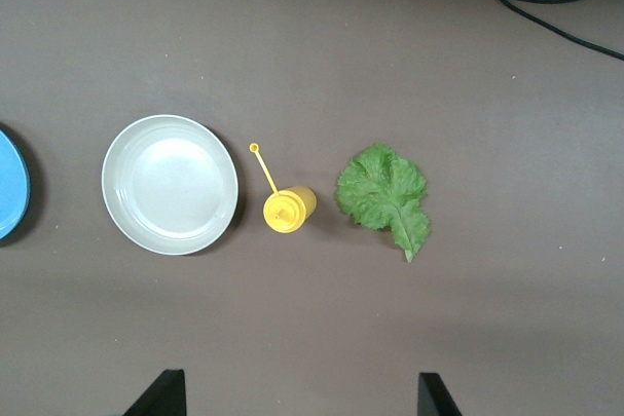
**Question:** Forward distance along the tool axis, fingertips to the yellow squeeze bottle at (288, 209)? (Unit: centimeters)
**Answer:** 27.7 centimeters

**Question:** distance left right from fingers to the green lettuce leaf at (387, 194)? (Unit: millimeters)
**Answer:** 92 millimeters to the right

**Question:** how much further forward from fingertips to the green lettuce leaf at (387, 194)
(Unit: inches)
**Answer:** 16.0 inches

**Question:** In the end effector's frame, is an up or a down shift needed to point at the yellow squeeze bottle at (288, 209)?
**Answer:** up

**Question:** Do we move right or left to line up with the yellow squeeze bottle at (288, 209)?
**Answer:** left

